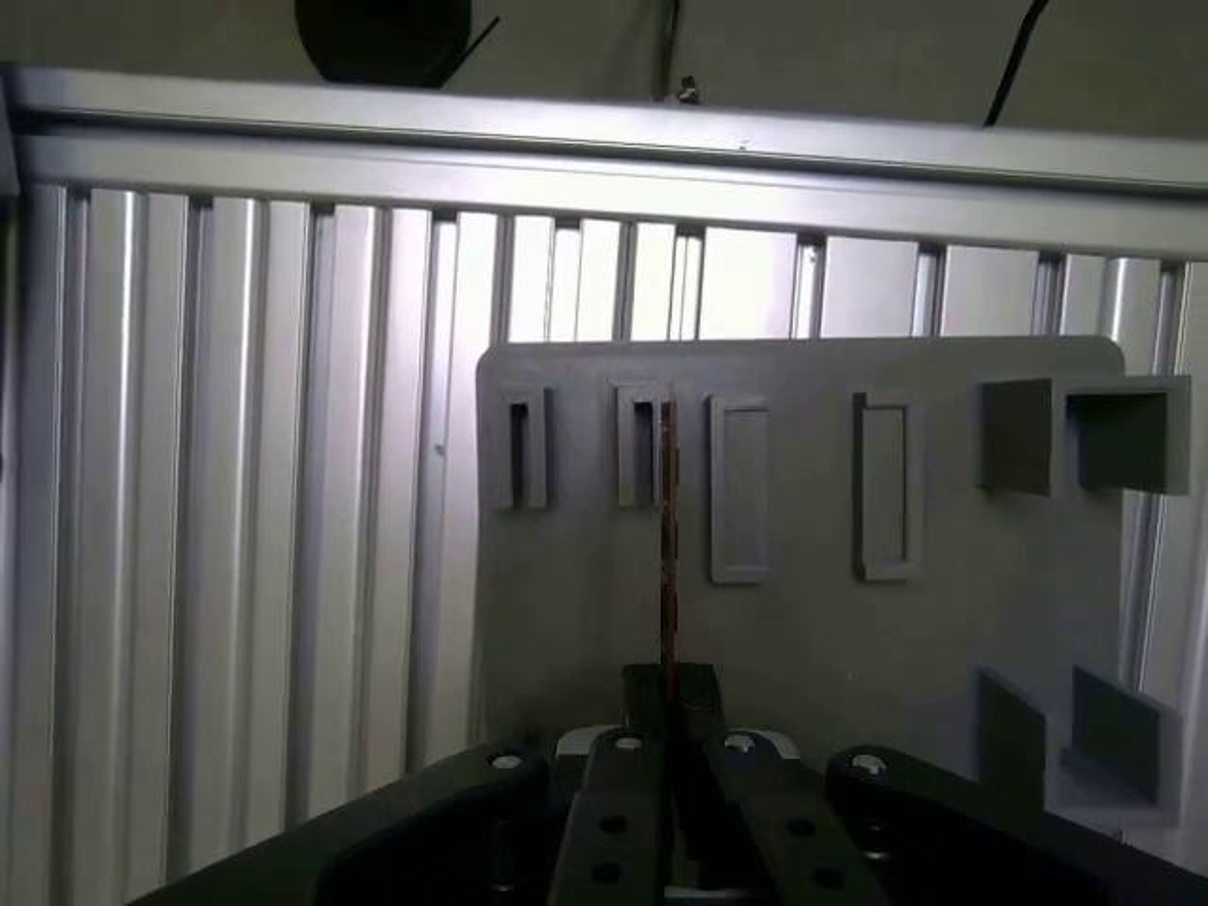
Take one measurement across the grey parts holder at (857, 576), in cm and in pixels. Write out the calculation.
Real size ≈ 20.6 cm
Edge pixels: (481, 554), (1119, 558)
Size in pixels = √((1119 - 481)² + (558 - 554)²) = 638 px
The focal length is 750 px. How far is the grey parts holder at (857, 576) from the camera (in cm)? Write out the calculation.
Depth = focal length · real size / size in pixels = 750 · 20.6 / 638 = 24.2 cm
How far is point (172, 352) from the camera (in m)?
0.241
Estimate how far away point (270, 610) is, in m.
0.246
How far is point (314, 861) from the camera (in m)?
0.081
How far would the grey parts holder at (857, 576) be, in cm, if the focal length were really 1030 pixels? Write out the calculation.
Depth = focal length · real size / size in pixels = 1030 · 20.6 / 638 = 33.3 cm
